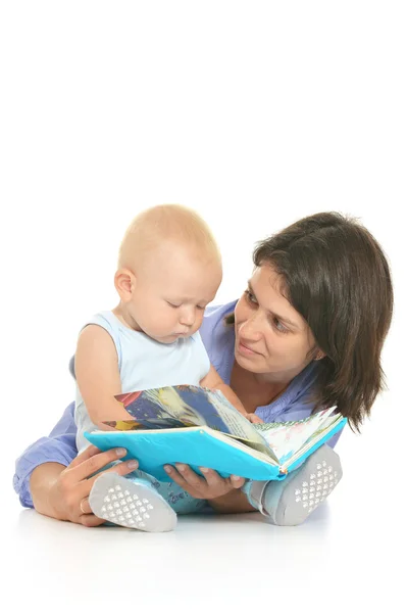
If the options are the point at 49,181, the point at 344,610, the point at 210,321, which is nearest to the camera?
the point at 344,610

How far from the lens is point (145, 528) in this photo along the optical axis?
92.1 inches

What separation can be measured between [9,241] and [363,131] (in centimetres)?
196

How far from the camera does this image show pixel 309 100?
5109 millimetres

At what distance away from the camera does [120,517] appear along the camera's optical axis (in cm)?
229

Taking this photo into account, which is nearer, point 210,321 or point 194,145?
point 210,321

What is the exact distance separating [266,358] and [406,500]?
2.28 ft

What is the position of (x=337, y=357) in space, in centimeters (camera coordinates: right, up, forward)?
(41, -16, 292)

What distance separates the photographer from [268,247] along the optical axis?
9.66ft

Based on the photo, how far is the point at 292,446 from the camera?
2.48 metres

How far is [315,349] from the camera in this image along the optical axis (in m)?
2.95

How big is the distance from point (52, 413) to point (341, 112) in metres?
2.18

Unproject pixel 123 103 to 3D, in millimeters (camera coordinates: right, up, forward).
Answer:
(-427, 1085, 5098)

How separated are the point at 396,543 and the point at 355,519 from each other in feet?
0.94

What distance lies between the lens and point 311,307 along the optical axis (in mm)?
2803

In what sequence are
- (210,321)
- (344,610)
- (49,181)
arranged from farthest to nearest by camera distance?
(49,181) → (210,321) → (344,610)

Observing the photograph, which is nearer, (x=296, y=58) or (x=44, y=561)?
(x=44, y=561)

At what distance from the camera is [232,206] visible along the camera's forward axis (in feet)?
16.5

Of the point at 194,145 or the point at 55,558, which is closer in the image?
the point at 55,558

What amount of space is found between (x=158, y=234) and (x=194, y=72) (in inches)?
113

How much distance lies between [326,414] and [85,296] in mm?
2459

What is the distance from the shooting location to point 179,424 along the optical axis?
2.31 m

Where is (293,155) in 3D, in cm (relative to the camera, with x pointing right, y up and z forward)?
(48, 80, 507)
